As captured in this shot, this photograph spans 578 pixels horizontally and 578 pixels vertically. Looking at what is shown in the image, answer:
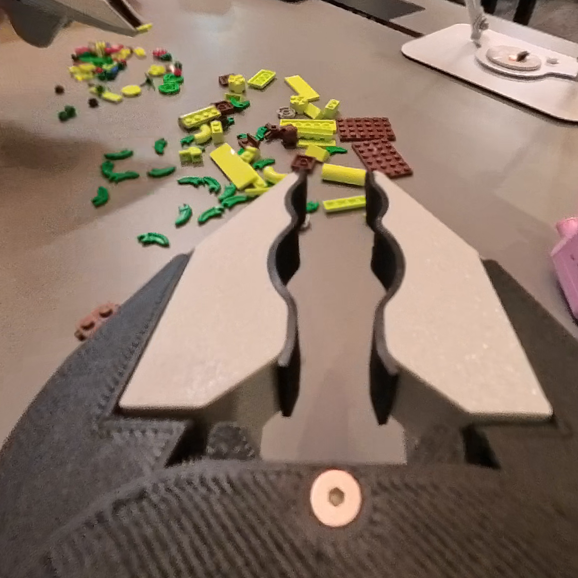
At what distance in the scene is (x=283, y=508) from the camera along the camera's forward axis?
2.17 inches

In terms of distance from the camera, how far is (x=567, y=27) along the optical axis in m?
2.22

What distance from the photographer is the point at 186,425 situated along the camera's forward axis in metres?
0.07

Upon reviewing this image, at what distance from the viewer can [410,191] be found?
28.7 cm

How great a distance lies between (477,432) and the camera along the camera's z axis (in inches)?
2.54

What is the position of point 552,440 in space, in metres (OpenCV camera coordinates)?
(0.039, 0.021, 0.061)

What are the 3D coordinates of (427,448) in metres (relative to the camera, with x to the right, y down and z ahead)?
(0.020, 0.021, 0.061)

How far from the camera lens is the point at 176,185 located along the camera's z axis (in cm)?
29.3

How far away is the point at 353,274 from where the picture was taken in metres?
0.24

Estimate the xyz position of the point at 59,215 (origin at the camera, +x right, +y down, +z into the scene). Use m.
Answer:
(-0.140, -0.051, 0.276)

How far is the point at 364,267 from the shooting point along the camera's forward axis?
246mm

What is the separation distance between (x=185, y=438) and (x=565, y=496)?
52 mm

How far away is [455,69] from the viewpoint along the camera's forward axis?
40.0 cm
